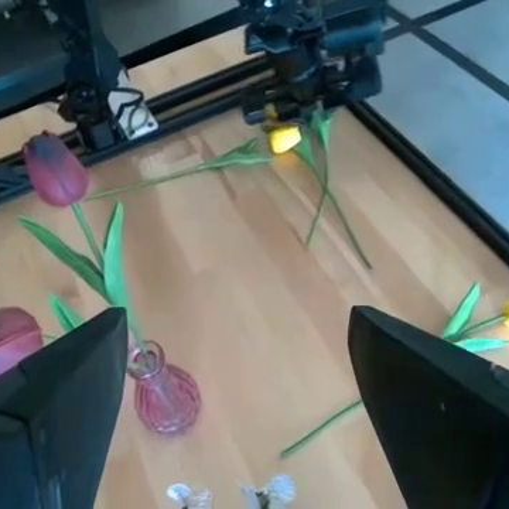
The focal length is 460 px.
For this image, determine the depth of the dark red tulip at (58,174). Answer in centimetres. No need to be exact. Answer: 28 centimetres.
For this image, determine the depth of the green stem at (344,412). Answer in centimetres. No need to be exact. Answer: 48 centimetres.
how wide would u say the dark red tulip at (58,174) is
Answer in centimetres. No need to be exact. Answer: 3 centimetres.
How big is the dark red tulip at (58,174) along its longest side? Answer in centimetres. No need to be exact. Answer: 4 centimetres.
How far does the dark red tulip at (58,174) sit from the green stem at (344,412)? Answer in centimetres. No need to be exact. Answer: 38 centimetres.
